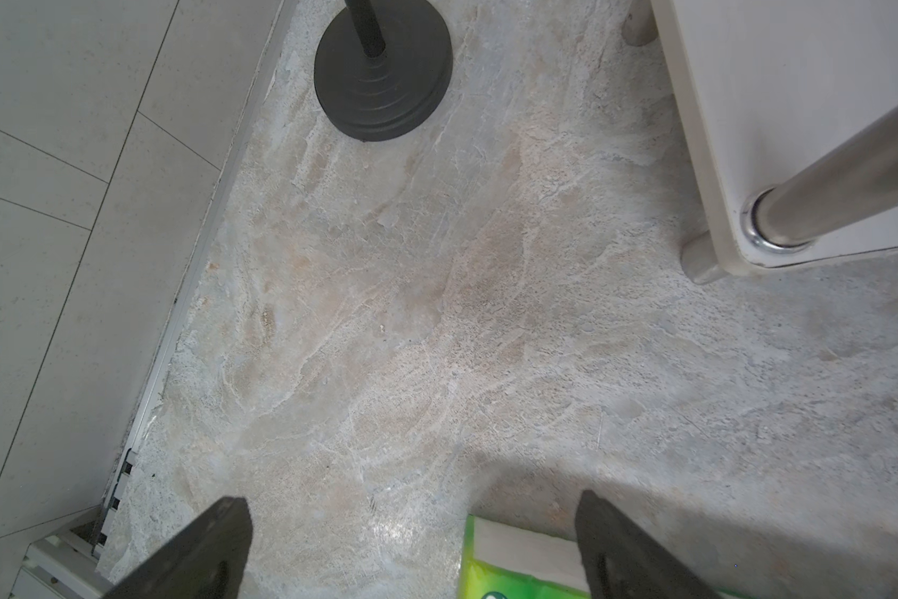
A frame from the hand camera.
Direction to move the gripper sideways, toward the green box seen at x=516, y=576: right.
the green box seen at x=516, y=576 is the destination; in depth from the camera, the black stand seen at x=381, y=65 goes closer
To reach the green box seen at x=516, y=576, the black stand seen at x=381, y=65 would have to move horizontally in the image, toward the right.
